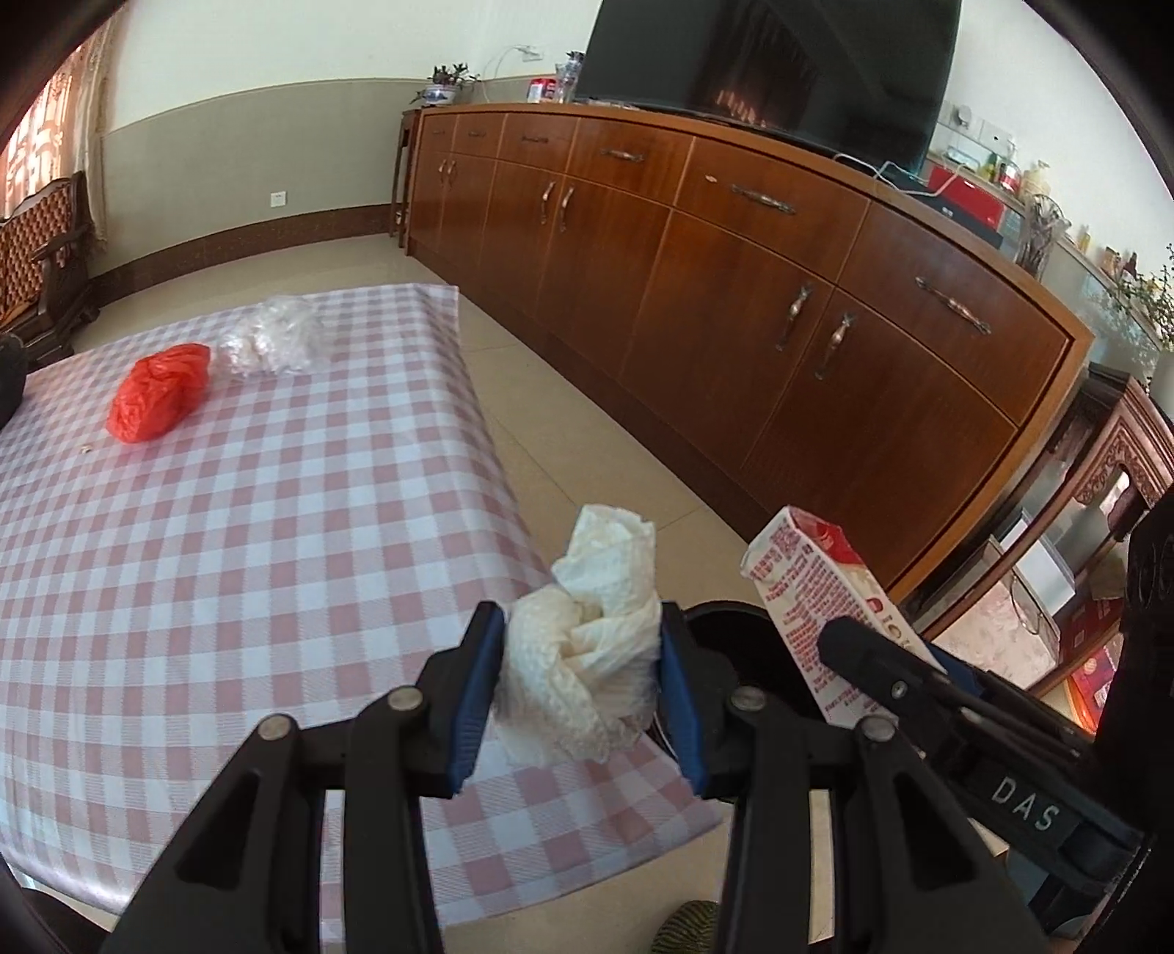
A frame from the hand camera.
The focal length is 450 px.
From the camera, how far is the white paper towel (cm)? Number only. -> 9.1
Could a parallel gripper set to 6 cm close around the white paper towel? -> yep
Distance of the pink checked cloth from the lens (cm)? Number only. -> 19.9
